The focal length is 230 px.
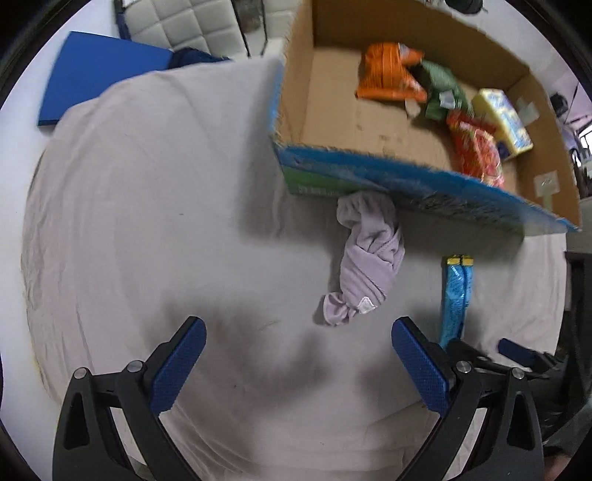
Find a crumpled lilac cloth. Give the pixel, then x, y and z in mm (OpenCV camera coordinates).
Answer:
(370, 255), at (55, 5, 170)

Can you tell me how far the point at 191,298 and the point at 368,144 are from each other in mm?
238

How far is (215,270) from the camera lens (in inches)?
8.13

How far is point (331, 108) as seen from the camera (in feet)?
0.700

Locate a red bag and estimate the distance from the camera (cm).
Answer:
[475,147], 17.0 cm

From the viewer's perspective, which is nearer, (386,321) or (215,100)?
(386,321)

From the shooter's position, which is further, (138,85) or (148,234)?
(138,85)

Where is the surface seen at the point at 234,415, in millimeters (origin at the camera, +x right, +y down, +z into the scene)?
(-70, 181, 191)

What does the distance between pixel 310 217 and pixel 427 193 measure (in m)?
0.107

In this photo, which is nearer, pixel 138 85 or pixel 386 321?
pixel 386 321

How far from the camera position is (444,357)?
0.222ft

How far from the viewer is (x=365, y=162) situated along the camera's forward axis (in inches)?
4.60

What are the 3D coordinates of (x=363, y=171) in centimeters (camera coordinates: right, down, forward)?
(4.0, -4.8, 13.1)

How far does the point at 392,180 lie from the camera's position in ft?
0.451

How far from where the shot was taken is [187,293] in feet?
0.672

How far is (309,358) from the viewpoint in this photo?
0.645 feet

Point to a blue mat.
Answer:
(99,74)

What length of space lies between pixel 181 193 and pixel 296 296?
0.527 ft

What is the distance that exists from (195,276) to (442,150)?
0.303 meters

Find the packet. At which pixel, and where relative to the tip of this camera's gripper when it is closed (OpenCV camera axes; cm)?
(456, 292), offset (16.3, 1.0, 6.0)

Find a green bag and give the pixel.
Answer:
(442, 92)

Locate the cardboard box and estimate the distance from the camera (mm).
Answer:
[407, 177], 127 mm

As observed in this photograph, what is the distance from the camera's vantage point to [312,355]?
0.197 metres
